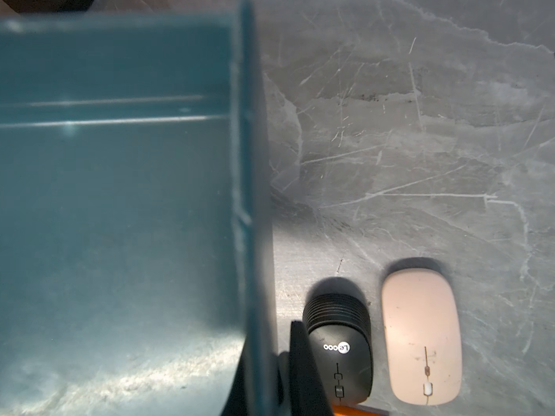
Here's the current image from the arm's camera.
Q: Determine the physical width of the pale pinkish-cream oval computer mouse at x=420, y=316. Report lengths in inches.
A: The width of the pale pinkish-cream oval computer mouse at x=420, y=316 is 2.2 inches.
